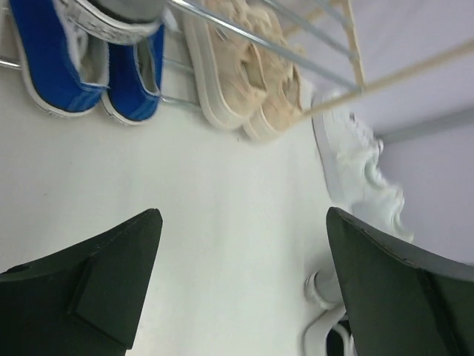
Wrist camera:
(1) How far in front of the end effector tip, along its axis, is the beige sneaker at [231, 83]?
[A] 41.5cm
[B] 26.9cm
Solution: [B] 26.9cm
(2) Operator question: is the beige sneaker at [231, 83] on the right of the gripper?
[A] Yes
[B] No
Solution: [B] No
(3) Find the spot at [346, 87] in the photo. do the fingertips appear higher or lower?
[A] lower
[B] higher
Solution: [A] lower
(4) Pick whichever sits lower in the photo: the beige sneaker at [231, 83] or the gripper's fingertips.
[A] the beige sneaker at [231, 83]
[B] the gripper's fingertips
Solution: [B] the gripper's fingertips
